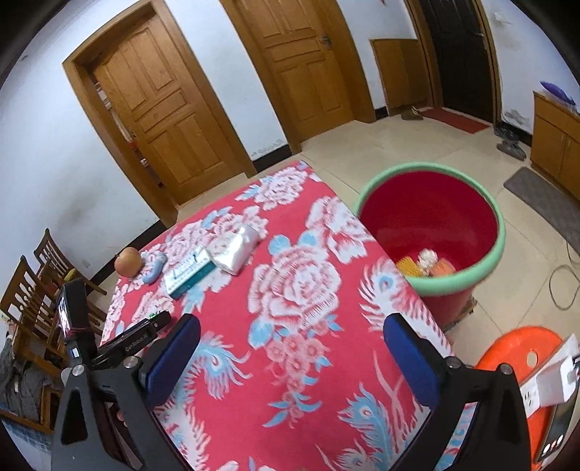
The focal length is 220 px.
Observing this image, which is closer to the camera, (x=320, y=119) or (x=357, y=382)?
(x=357, y=382)

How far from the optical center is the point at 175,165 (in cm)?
181.4

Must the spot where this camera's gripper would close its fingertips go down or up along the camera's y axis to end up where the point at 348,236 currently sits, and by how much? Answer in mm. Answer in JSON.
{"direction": "up", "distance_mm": 56}

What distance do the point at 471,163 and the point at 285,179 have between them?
4.655ft

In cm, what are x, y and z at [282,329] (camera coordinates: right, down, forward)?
(-0.9, 8.1, 22.2)

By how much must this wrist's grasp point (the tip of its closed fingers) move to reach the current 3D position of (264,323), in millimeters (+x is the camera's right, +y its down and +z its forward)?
(-30, 42, 105)

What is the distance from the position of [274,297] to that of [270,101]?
1.790 meters

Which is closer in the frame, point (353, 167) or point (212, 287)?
point (212, 287)

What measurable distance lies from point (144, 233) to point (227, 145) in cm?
115.0

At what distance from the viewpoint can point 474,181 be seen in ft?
0.826

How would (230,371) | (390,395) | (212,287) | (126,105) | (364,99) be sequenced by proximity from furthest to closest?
(364,99)
(126,105)
(212,287)
(230,371)
(390,395)

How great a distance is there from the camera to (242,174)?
1.971 metres

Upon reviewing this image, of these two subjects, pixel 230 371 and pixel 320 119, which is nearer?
pixel 230 371

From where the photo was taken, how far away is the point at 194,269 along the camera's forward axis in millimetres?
314

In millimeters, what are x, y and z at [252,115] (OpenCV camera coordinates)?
(-307, -1102, 1538)

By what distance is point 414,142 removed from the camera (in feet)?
4.555

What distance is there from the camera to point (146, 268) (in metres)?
0.424

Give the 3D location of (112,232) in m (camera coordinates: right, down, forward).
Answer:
(-1.719, -0.187, 1.639)

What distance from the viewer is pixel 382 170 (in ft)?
4.211

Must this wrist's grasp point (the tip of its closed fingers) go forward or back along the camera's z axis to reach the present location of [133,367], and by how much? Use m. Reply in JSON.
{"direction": "back", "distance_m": 0.069}

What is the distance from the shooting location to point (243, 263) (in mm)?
305

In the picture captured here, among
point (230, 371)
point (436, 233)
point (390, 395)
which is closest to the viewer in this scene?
point (390, 395)

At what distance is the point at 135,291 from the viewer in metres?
0.383

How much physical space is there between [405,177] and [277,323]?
326mm

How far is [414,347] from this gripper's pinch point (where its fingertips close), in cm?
7.3

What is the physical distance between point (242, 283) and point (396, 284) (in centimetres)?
18.8

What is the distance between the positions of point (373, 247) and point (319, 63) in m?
2.225
